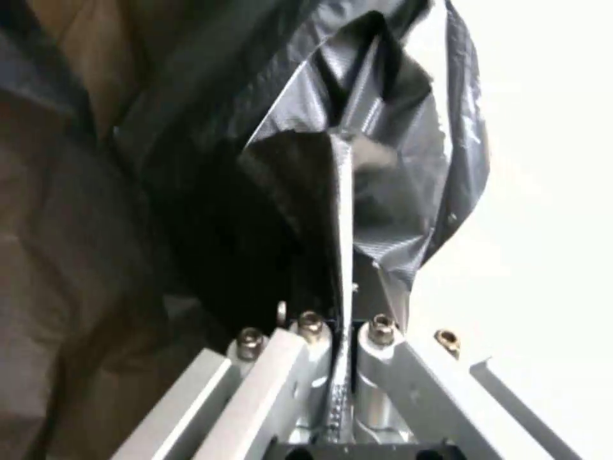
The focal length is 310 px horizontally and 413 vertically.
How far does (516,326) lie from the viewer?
273mm

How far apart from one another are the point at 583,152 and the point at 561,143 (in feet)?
0.049

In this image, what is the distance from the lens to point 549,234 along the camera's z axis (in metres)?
0.244

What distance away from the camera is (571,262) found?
245 mm

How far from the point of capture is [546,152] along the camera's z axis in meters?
0.228

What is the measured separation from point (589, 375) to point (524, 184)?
14.5 cm

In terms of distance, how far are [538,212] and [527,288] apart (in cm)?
5.1

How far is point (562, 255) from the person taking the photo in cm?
24.5

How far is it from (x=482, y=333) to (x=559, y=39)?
0.605ft

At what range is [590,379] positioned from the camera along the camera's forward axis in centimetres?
26.8

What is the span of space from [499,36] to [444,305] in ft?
0.558

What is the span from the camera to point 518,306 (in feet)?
0.878

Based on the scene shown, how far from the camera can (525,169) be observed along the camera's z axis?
235 millimetres

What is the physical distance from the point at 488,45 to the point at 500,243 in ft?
0.384

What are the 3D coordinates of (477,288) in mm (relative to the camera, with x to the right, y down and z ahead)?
(150, 37, 273)

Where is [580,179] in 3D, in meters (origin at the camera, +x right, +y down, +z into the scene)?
(0.201, -0.030, 0.227)

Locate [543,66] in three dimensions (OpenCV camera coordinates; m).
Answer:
(0.164, -0.087, 0.214)

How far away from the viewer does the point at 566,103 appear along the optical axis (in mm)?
216
